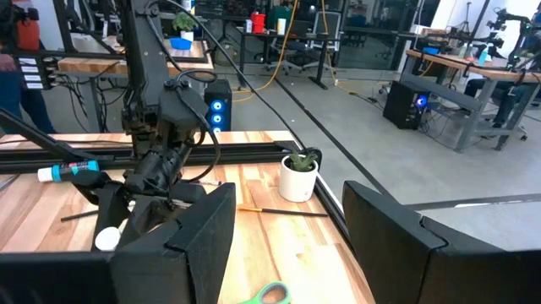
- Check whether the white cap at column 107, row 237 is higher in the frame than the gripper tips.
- no
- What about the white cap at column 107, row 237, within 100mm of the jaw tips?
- no
